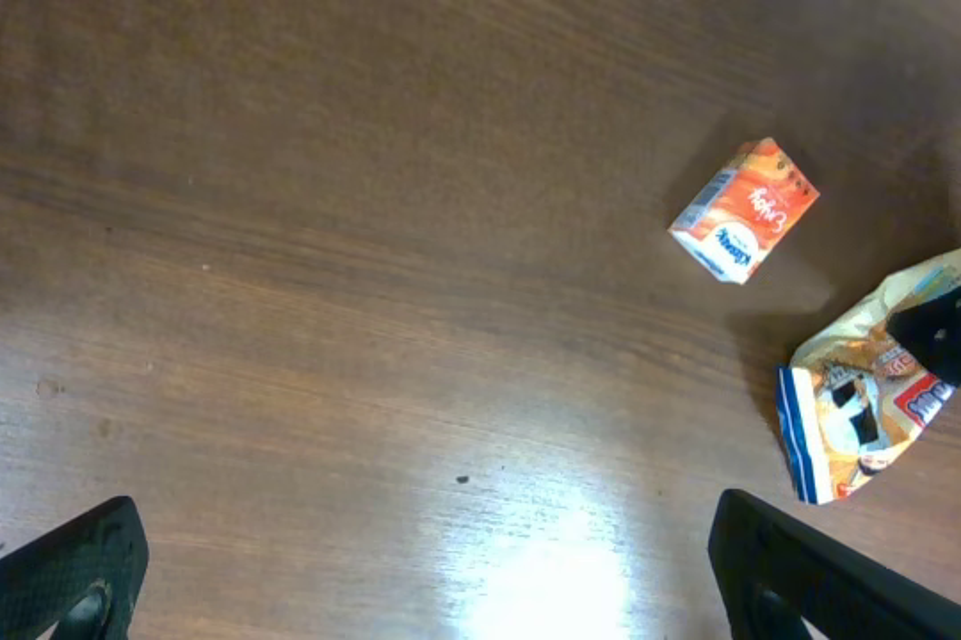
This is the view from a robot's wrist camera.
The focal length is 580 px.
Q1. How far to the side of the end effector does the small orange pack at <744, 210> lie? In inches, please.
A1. 7.4 right

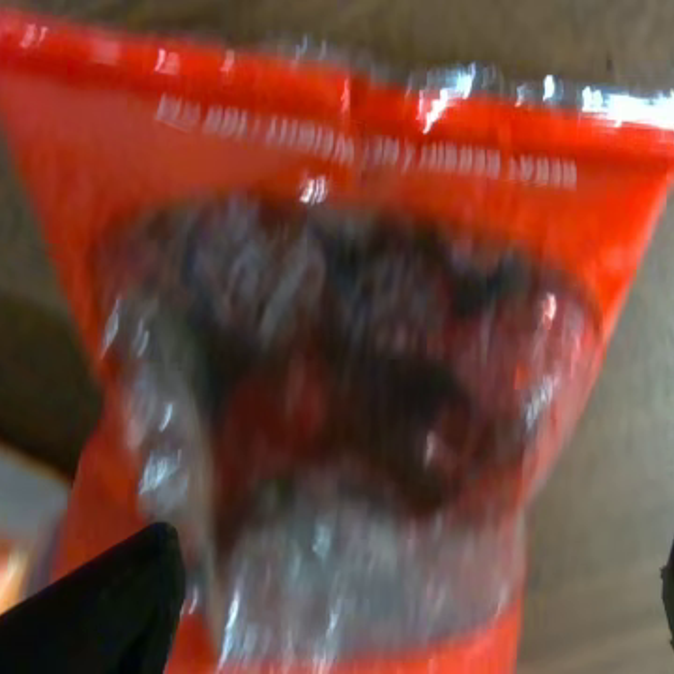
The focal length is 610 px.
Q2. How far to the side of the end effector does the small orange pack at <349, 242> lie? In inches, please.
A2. 0.4 left

